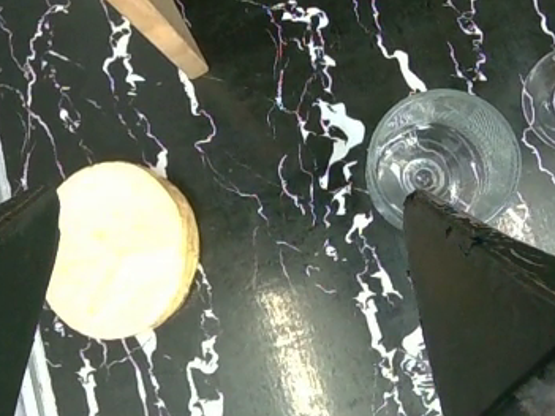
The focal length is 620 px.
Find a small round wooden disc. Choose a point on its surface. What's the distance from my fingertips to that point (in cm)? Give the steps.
Where the fingertips would meet: pixel (226, 206), depth ≈ 14.9 cm
Small round wooden disc: pixel (125, 266), depth ≈ 37.5 cm
Forward = object depth - fingertip depth = 37.5 - 14.9 = 22.6 cm
Right of the fingertips ≈ -6.4 cm
Down from the fingertips ≈ 6.6 cm
Straight-line distance = sqrt(forward^2 + right^2 + down^2) = sqrt(22.6^2 + (-6.4)^2 + 6.6^2) = 24.4 cm
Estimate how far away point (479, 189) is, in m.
0.285
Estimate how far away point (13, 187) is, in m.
0.442
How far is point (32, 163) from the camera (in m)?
0.443
